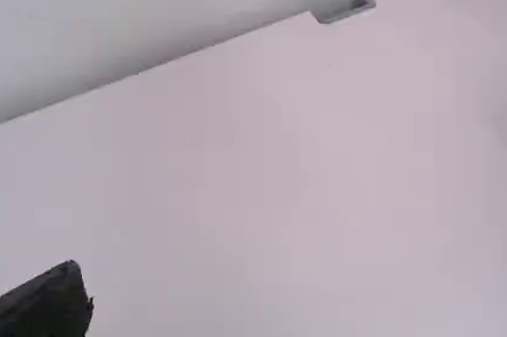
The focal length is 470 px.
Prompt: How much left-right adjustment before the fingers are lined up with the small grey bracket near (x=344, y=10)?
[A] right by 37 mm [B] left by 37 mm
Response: A

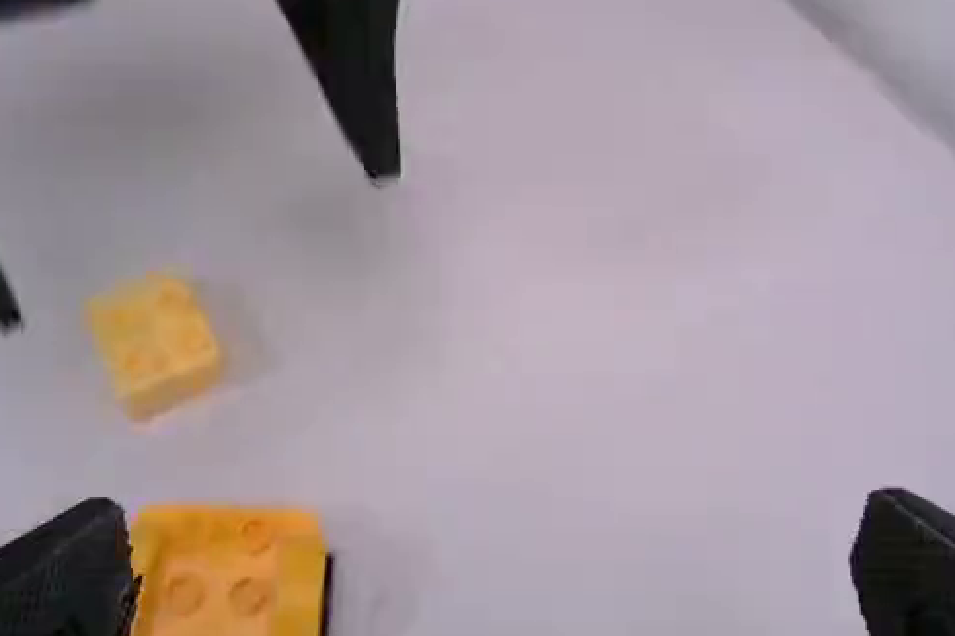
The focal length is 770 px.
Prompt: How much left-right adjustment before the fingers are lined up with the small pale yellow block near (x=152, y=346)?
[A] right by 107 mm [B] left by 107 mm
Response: B

